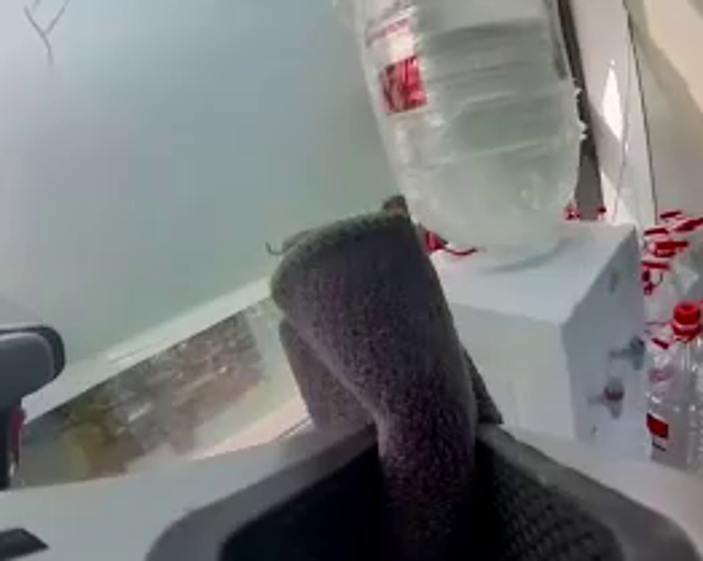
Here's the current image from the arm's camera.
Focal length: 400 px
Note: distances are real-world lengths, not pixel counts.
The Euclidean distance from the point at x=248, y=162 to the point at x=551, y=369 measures 76 cm.
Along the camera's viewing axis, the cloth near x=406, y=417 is 9 cm out.
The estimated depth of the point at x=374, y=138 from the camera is 106 cm.
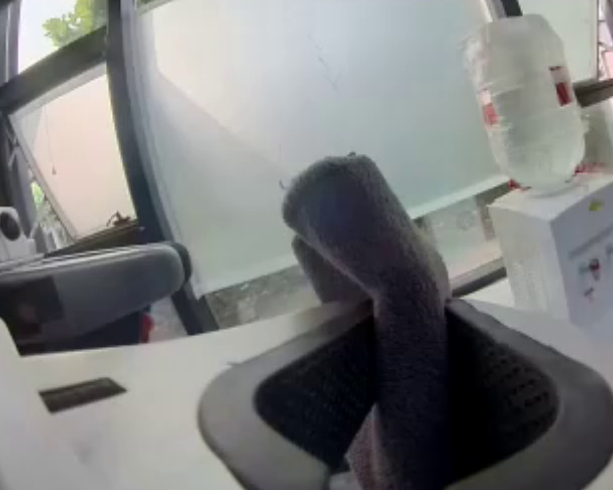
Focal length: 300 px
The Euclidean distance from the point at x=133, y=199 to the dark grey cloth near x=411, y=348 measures 148 cm.
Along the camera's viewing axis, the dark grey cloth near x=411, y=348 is 10 cm out.
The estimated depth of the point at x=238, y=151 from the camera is 126 cm.
